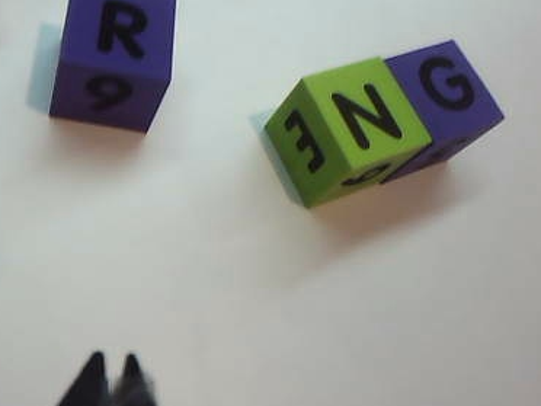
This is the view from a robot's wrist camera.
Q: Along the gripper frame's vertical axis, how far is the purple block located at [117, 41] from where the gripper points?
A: Down by 1.5 inches.
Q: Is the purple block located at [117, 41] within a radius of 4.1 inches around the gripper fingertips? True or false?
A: False.
